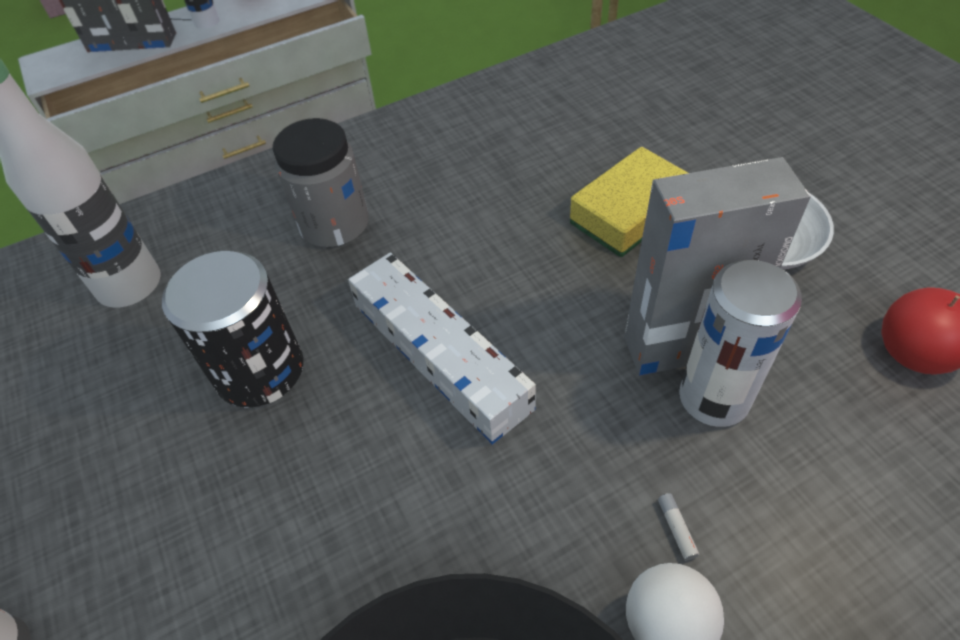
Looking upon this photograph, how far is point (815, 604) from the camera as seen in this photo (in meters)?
0.449

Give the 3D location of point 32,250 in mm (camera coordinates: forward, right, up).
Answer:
(684, -434, 67)

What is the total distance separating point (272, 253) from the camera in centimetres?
66.4

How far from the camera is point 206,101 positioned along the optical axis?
1569 mm

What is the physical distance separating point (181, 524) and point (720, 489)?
38.5 cm

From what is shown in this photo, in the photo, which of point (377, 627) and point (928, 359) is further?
point (928, 359)

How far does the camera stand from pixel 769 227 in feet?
1.462

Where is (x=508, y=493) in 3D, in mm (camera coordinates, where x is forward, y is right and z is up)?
(506, 20, -124)

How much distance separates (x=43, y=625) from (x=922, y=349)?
639 mm

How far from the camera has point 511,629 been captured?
43.8 cm

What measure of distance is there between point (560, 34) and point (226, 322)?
7.744ft

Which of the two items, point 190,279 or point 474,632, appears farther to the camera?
point 190,279

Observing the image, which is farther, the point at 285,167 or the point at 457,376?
the point at 285,167

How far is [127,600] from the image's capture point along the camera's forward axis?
18.70 inches

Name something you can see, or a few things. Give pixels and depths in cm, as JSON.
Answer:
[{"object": "box", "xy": [701, 245], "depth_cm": 44.7}, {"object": "ball", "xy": [674, 605], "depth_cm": 40.0}]

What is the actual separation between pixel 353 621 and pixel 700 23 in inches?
30.61

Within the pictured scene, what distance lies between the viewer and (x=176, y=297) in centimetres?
49.1

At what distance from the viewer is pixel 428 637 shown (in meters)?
0.441
